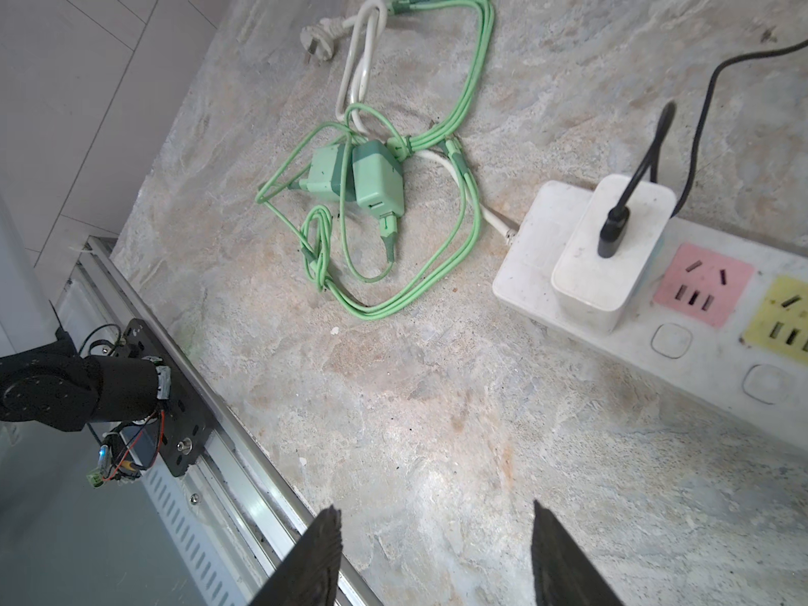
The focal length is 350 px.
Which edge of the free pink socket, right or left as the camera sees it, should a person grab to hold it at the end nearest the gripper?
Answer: left
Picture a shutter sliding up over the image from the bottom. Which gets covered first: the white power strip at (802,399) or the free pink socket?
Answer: the white power strip
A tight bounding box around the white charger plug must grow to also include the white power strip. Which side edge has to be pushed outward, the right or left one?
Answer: right
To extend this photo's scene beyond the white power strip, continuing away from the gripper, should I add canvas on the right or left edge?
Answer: right
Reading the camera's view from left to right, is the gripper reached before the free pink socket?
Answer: yes
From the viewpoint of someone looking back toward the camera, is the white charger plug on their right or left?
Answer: left
